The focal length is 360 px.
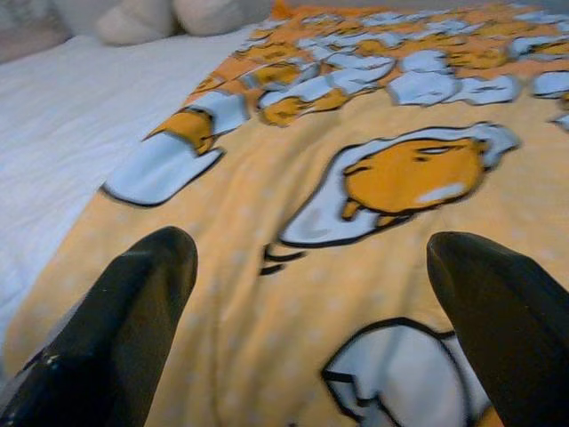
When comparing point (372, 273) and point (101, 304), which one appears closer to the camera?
point (101, 304)

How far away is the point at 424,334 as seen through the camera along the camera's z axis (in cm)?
23.9

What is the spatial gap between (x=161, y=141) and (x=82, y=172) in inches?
5.28

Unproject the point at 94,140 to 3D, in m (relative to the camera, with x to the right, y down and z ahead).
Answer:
(-0.278, -0.104, 0.528)

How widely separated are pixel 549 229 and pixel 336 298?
17.2cm

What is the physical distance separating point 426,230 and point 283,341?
5.39 inches

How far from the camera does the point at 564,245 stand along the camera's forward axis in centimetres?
25.9

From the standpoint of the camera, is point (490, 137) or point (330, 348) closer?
point (330, 348)

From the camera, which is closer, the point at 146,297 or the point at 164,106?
the point at 146,297

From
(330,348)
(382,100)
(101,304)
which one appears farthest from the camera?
(382,100)

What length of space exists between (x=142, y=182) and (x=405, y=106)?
32.9 centimetres

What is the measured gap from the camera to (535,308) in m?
0.06

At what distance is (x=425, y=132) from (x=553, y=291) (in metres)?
0.35

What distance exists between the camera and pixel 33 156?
1.675 ft

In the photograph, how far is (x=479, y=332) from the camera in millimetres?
82

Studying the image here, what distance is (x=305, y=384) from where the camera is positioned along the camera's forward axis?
9.56 inches

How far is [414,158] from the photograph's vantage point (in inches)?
13.81

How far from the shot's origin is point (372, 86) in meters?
0.54

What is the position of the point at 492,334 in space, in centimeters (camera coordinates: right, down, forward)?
(4.5, 2.6, 7.7)

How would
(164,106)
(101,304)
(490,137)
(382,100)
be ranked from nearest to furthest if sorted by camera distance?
(101,304)
(490,137)
(382,100)
(164,106)

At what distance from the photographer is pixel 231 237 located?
0.29m

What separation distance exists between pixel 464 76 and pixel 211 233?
1.513ft

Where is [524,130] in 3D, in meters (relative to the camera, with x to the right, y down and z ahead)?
(0.253, -0.086, 0.377)
